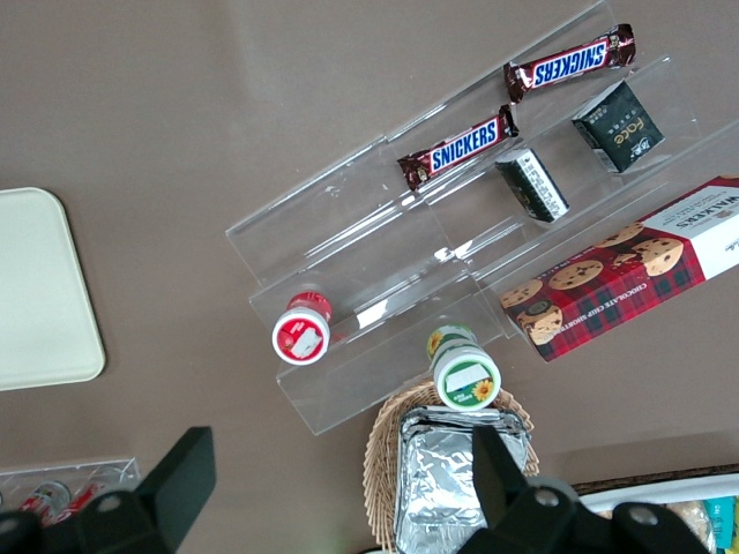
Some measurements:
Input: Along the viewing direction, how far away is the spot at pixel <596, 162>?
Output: ~56.0 cm
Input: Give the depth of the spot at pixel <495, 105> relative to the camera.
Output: ~54.1 cm
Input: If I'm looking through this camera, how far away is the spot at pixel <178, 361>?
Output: ~61.3 cm
